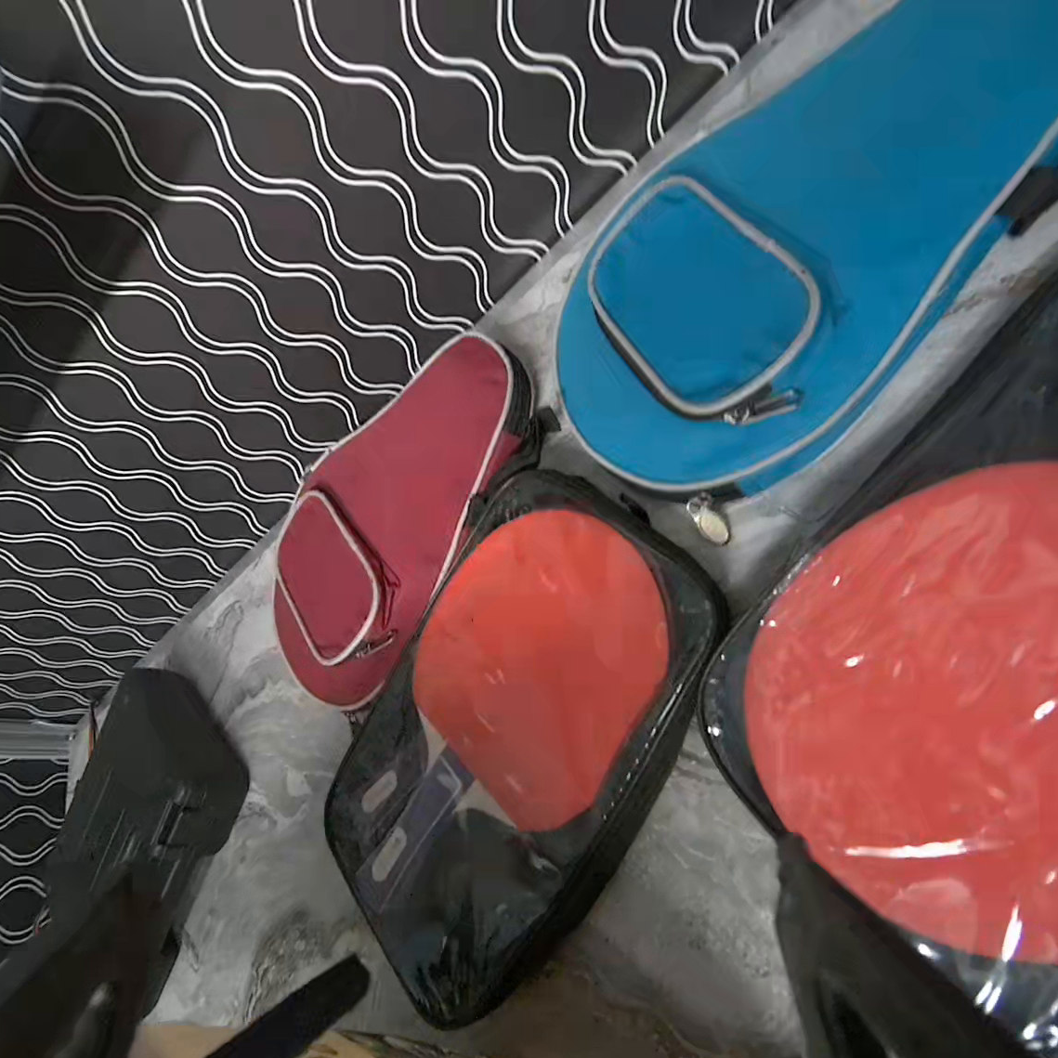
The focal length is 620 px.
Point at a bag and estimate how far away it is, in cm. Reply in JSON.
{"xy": [506, 764], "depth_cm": 35.8}
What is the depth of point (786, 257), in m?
0.30
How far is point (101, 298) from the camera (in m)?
0.44
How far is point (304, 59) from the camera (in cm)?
36.3
